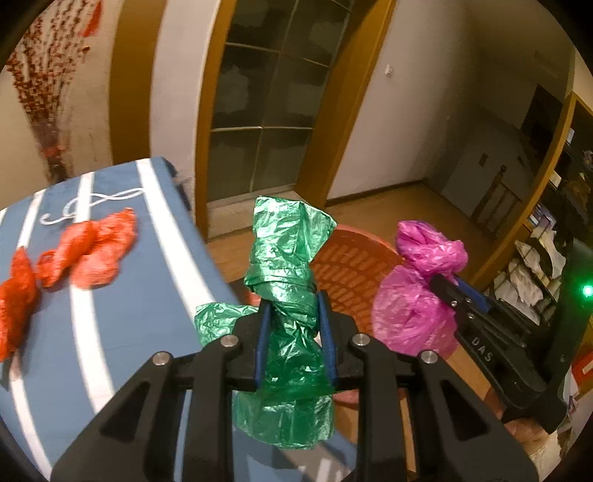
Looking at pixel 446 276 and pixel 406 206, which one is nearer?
pixel 446 276

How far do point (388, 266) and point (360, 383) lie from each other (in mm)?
355

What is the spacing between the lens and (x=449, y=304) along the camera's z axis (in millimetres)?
149

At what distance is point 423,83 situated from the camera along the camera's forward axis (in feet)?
5.00

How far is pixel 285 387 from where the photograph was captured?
0.281ft

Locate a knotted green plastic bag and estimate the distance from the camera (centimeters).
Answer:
(287, 260), 11.4 centimeters

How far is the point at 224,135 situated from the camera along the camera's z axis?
3.913 feet

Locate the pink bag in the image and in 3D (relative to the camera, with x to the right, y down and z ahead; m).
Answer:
(419, 289), at (0.106, 0.040, 0.171)

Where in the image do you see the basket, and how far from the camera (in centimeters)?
(348, 267), 42.3 centimeters

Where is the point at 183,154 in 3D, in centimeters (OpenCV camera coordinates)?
(-47.0, -37.2, 83.0)

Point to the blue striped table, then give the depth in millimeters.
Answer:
[141,297], 192 millimeters

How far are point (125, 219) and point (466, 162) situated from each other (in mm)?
4763

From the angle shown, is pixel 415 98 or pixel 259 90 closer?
pixel 259 90

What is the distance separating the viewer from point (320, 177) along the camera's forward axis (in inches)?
65.80

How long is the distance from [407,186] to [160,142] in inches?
125.30

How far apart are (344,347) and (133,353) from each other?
0.618 ft

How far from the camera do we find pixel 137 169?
0.35m

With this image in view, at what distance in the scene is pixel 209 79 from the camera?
25.95 inches

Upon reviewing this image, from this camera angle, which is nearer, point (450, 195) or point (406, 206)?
point (406, 206)

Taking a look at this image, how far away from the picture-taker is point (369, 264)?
1.325 ft

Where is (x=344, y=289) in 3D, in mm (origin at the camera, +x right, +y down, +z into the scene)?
(102, 96, 453)
